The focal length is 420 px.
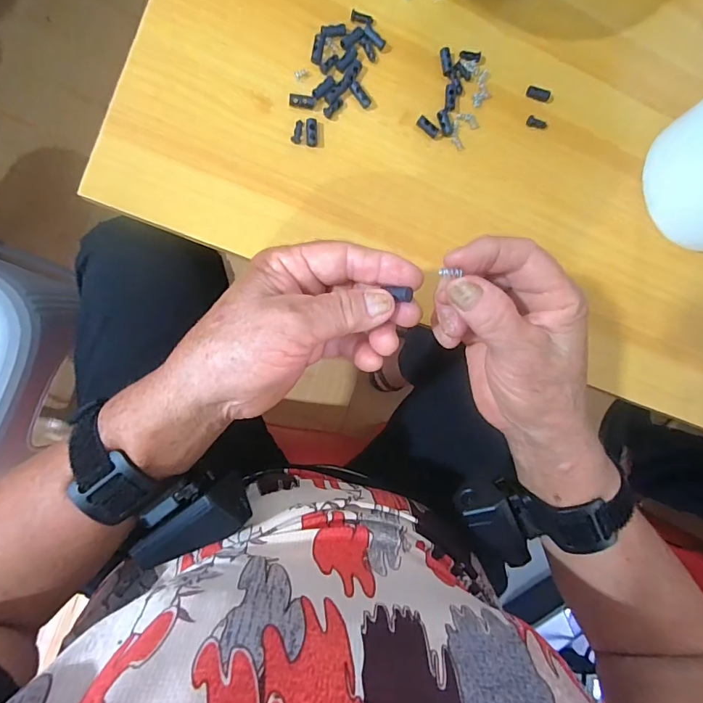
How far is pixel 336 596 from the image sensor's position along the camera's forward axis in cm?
20.7

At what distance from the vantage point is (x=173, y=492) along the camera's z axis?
230 mm

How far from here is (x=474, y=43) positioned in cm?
32.9

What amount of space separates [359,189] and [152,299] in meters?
0.173

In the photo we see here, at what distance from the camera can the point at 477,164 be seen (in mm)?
335

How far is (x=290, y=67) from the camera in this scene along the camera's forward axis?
30.4cm

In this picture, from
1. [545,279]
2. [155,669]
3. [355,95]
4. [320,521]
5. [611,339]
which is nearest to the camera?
[155,669]

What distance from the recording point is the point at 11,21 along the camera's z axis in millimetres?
700

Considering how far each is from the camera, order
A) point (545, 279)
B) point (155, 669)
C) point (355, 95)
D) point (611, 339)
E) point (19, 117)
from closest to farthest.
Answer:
point (155, 669) < point (545, 279) < point (355, 95) < point (611, 339) < point (19, 117)

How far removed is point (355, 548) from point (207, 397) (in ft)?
0.440

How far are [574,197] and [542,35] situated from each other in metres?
0.133

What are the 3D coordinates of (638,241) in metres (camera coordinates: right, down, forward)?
(0.245, -0.095, 0.359)

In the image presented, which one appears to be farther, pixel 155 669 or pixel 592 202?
pixel 592 202

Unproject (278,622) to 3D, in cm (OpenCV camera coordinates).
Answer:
(-3.2, 11.8, 18.3)

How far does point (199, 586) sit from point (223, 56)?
33.3cm

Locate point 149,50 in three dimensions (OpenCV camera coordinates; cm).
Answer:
(-13.8, -20.5, 28.9)

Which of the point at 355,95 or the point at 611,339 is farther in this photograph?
the point at 611,339

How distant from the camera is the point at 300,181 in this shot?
1.015ft

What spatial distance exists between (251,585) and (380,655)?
68 mm

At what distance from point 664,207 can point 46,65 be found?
36.82 inches

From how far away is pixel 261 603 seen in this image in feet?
0.632

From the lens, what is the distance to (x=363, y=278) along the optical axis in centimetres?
21.9

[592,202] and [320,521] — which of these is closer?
[320,521]
